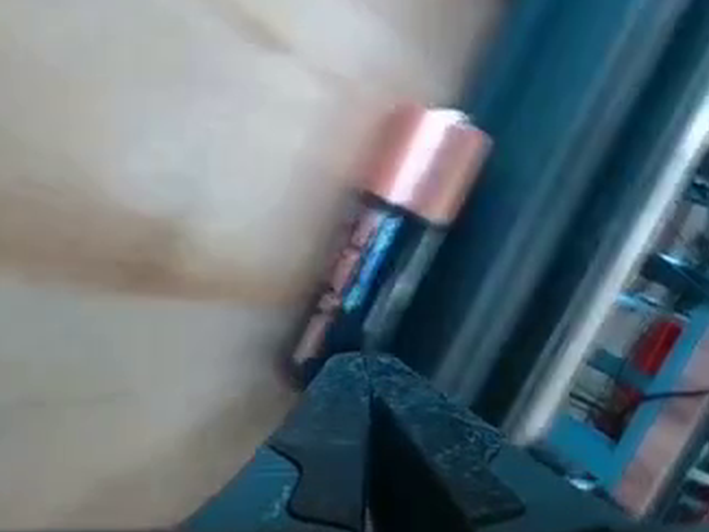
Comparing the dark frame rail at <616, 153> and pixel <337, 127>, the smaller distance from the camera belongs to pixel <337, 127>.
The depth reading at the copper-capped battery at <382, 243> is 12.4 cm.
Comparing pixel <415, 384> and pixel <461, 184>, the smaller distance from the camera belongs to pixel <415, 384>.
